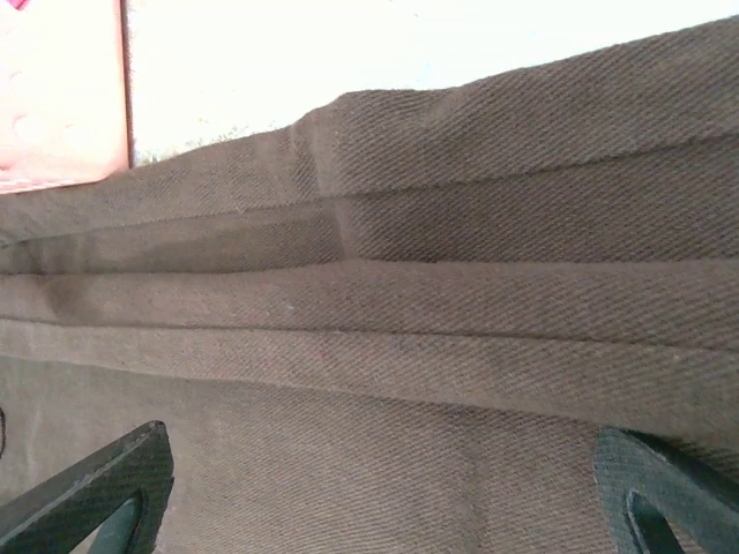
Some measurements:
point [616, 212] depth estimate ... 9.0 cm
point [238, 37] depth from viewpoint ... 15.4 cm
Euclidean distance point [616, 212] to point [524, 241] ... 1.9 cm
point [524, 241] observed depth ... 10.0 cm
closer to camera (point [343, 412] vs point [397, 161]) ... Point [397, 161]
point [343, 412] → point [397, 161] length ... 7.3 cm
